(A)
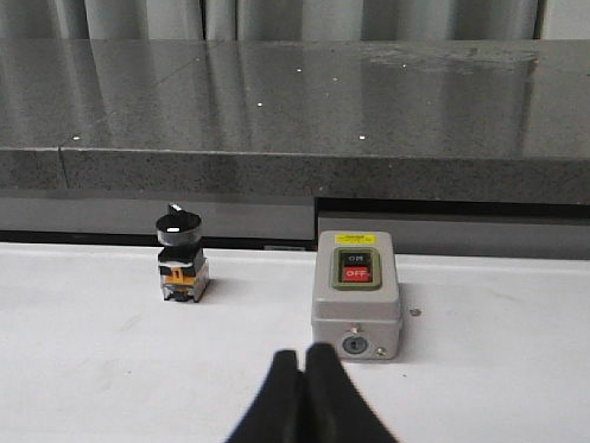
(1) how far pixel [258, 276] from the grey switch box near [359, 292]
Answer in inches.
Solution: 5.5 in
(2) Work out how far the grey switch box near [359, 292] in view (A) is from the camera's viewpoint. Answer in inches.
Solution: 15.1 in
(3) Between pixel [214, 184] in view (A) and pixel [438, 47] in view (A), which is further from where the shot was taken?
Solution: pixel [438, 47] in view (A)
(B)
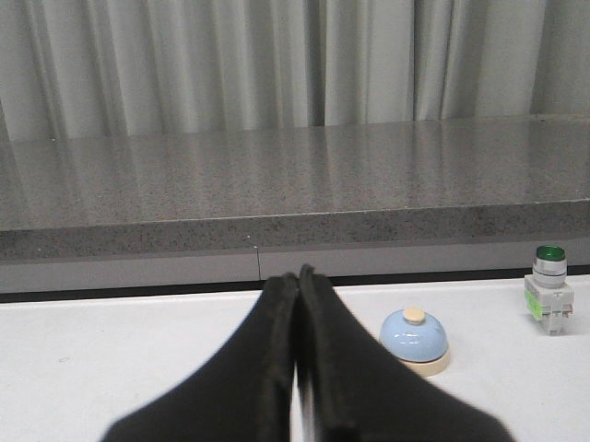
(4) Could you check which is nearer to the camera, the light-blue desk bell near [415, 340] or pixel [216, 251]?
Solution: the light-blue desk bell near [415, 340]
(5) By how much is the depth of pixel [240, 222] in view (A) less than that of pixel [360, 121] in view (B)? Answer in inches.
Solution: 24.4 in
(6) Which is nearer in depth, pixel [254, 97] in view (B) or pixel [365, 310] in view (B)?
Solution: pixel [365, 310] in view (B)
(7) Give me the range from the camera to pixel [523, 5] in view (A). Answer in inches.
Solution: 40.7 in
